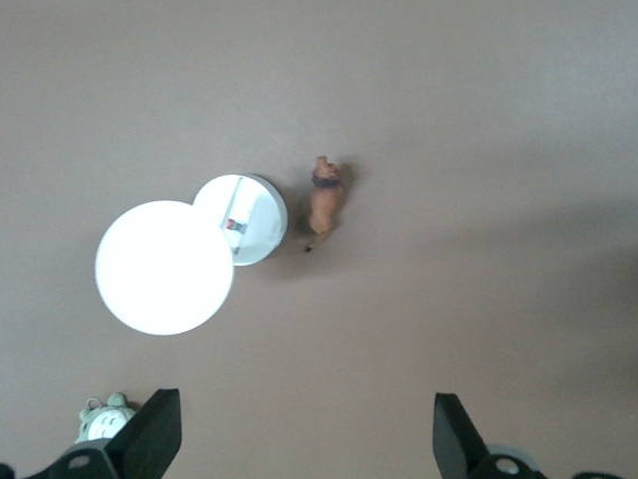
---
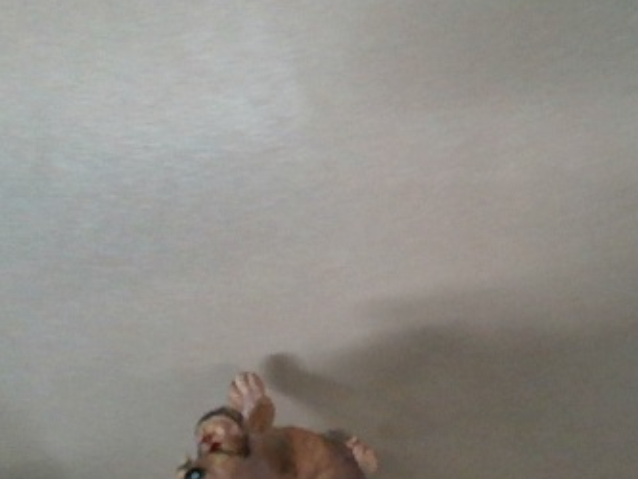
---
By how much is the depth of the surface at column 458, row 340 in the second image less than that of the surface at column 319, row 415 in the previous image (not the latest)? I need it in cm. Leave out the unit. 45.3
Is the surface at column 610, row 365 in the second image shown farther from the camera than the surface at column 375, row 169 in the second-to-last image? No.
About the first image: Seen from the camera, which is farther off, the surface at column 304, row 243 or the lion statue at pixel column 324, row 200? surface at column 304, row 243
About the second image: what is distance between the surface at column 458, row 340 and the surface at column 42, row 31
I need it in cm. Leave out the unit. 12.3
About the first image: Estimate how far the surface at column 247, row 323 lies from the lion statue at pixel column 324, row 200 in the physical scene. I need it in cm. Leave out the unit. 22.9
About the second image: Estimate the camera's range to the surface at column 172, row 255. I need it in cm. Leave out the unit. 18.7
